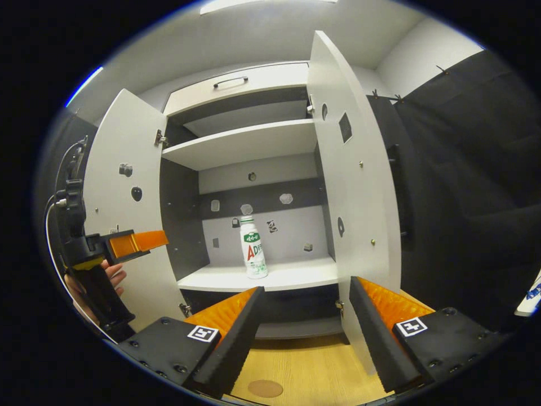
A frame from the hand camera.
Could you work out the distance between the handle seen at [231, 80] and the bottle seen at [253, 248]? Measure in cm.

That's roughly 68.0 centimetres.

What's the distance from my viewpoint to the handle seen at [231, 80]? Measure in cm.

Close to 50.1 centimetres.

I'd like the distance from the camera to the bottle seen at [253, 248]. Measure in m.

Estimated at 0.593 metres.

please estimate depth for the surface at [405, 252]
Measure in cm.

The camera is 86.0 centimetres from the surface at [405, 252].

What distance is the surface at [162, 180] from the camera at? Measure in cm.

I'd estimate 55.3 centimetres.

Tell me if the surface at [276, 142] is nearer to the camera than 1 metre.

yes

